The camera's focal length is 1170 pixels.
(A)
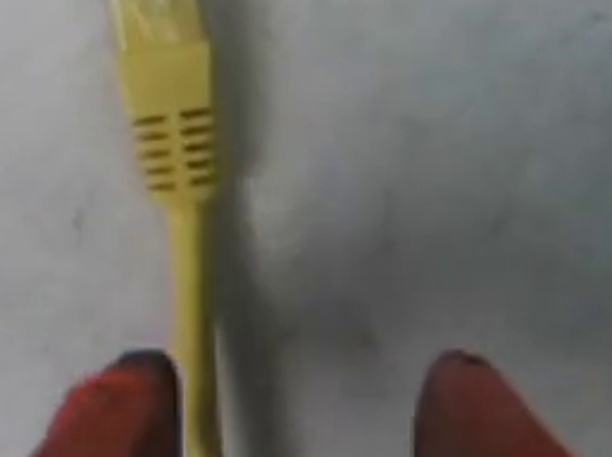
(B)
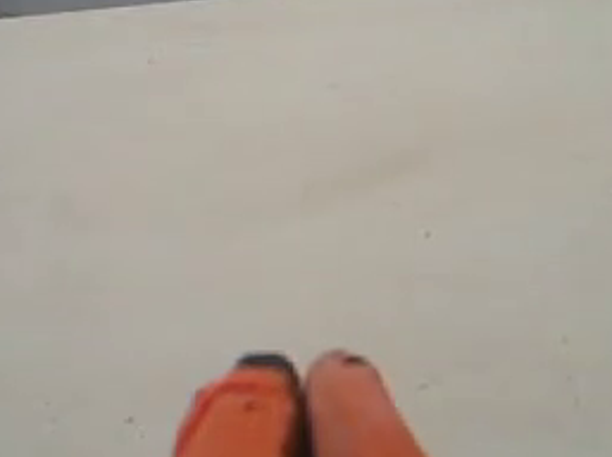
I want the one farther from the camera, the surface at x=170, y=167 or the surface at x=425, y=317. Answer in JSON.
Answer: {"result": "surface at x=170, y=167"}
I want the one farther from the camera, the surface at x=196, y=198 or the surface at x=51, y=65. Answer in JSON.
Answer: {"result": "surface at x=51, y=65"}
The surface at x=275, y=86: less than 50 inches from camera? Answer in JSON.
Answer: {"result": true}
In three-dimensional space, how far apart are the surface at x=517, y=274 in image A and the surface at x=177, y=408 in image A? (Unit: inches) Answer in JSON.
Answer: {"result_in": 2.0}
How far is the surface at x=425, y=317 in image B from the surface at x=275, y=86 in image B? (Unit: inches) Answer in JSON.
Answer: {"result_in": 8.0}
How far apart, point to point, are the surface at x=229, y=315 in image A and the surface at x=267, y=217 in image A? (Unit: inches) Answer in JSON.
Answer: {"result_in": 0.5}
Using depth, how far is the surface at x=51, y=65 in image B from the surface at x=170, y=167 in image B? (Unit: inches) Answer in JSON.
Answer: {"result_in": 5.8}
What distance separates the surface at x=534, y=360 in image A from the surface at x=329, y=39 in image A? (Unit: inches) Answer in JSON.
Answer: {"result_in": 1.9}
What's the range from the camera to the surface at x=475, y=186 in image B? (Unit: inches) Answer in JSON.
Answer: {"result_in": 20.3}
